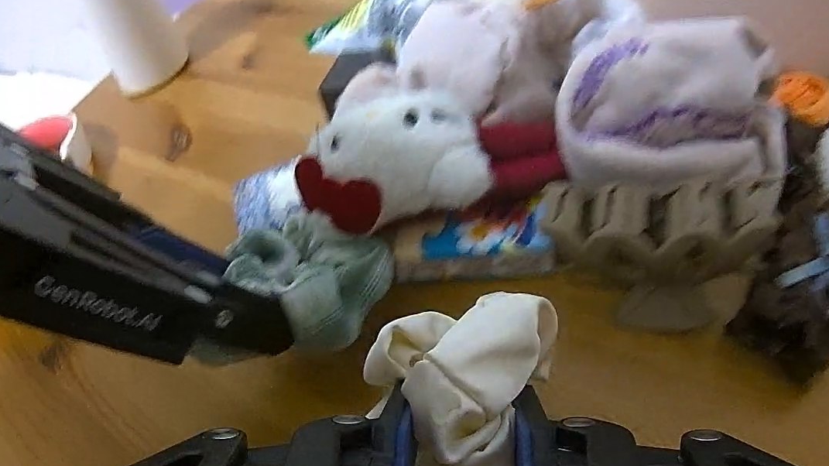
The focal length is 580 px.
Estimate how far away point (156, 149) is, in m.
0.343
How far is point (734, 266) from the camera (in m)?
0.182
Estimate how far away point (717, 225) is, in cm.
17.5
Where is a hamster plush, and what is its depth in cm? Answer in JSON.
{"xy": [389, 159], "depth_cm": 20.3}
